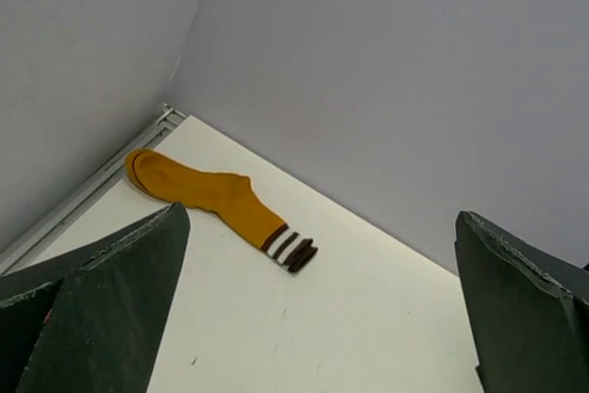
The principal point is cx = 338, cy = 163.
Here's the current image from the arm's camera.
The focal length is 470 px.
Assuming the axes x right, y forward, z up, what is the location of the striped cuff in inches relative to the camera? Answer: -3.2, 28.8, -5.1
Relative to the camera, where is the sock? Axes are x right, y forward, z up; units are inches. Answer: -7.1, 29.2, -2.0
